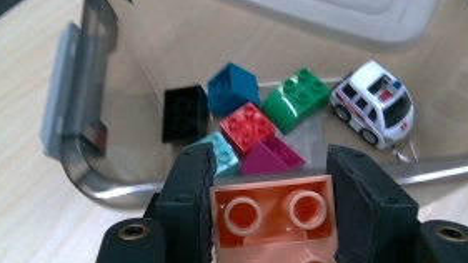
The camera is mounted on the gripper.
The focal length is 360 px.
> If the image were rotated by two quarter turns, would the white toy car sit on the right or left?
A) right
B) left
B
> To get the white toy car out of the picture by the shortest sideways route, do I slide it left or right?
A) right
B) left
A
